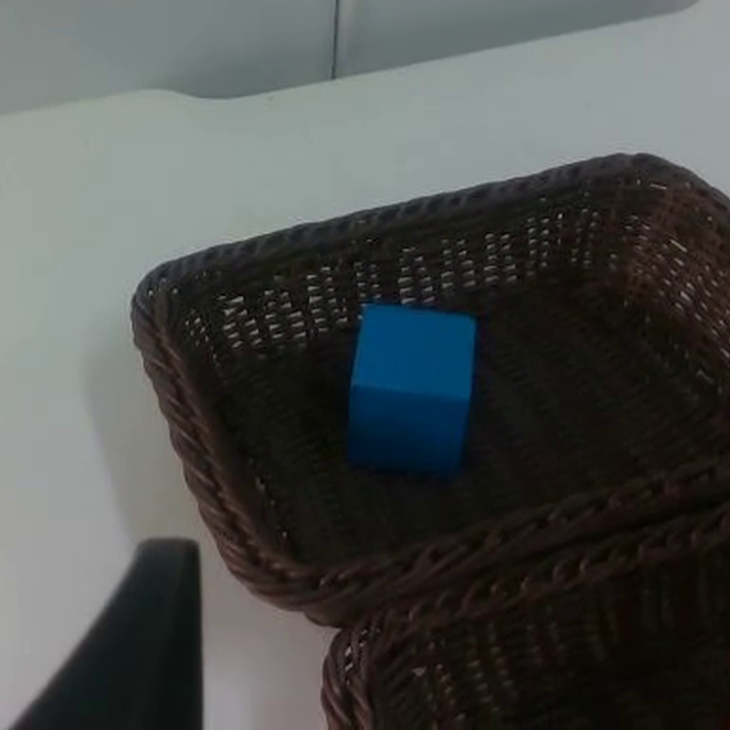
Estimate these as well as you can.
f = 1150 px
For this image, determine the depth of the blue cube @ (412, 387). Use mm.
472 mm
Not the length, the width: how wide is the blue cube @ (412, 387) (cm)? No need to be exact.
5 cm
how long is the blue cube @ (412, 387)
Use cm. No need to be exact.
7 cm
